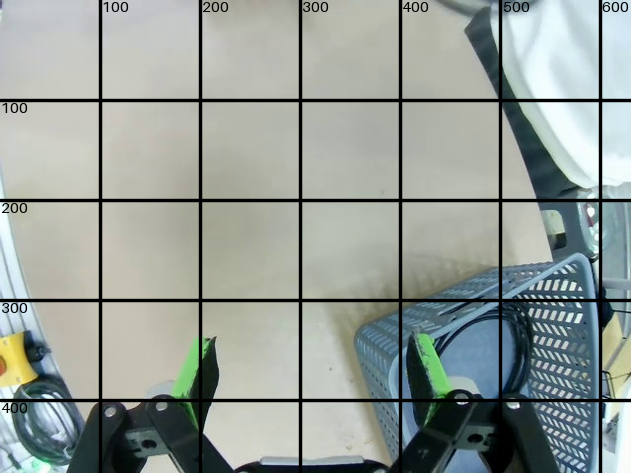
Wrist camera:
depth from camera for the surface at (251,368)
13.0 inches

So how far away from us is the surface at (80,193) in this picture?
12.0 inches

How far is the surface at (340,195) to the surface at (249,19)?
9.0 inches

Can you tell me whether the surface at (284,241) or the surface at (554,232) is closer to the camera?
The surface at (284,241)

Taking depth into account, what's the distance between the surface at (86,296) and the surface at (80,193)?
4.2 inches

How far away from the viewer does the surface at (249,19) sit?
13.4 inches

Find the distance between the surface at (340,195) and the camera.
13.8 inches

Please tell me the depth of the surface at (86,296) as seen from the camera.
11.9 inches

